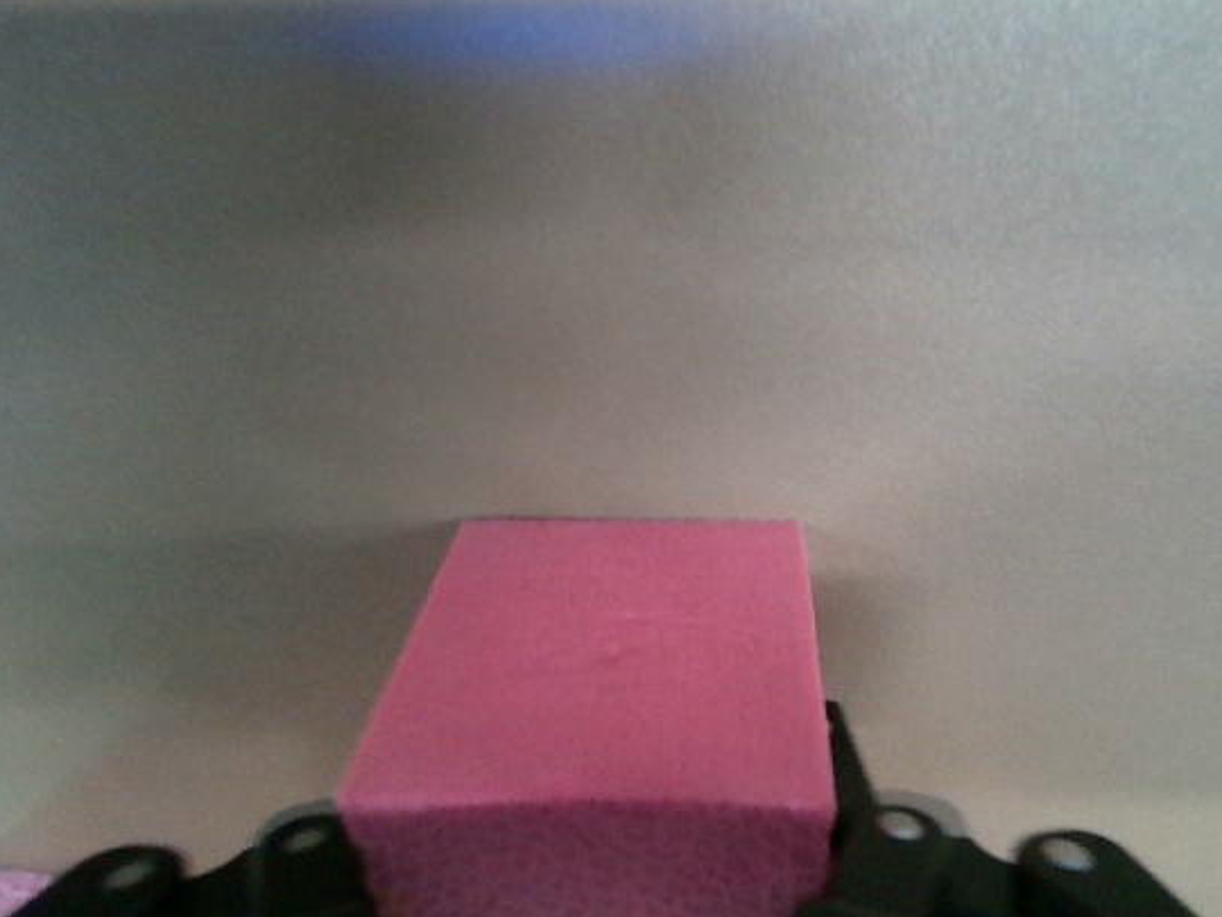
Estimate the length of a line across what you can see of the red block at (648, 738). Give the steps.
Physical size ≈ 6.0 cm
Opposite edges: (363, 738), (827, 738)
Size in pixels = 827 - 363 = 464 px
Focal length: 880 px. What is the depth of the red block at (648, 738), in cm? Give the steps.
Depth = focal length × physical size / size in pixels = 880 × 6.0 / 464 = 11.4 cm
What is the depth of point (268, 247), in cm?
13.4
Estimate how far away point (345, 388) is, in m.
0.144
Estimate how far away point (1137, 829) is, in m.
0.179
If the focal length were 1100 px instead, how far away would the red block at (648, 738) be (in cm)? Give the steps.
Depth = focal length × physical size / size in pixels = 1100 × 6.0 / 464 = 14.2 cm
